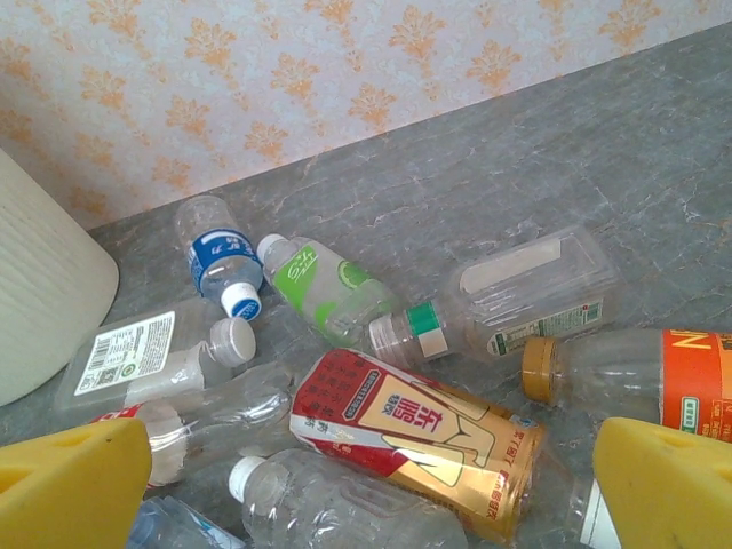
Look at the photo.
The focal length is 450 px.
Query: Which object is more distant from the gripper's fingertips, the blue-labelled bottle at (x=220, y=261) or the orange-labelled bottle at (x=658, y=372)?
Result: The blue-labelled bottle.
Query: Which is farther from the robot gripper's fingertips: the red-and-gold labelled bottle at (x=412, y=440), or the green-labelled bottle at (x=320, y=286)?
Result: The green-labelled bottle.
